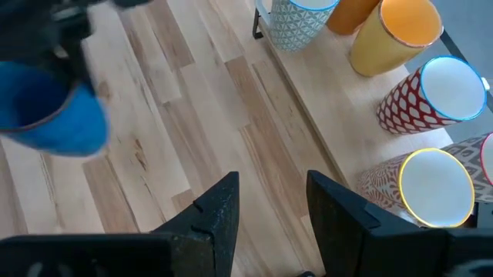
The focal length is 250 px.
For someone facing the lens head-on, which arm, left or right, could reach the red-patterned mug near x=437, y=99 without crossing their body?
Left
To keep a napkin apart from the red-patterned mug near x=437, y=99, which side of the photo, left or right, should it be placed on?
Left
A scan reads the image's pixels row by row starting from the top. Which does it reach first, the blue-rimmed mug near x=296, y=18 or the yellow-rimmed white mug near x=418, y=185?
The blue-rimmed mug
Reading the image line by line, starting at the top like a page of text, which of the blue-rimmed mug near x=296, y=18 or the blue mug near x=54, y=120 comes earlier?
The blue-rimmed mug
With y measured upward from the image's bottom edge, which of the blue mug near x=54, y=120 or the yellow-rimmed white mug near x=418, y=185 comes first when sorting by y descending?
The blue mug
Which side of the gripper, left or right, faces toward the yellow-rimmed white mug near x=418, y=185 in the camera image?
Right
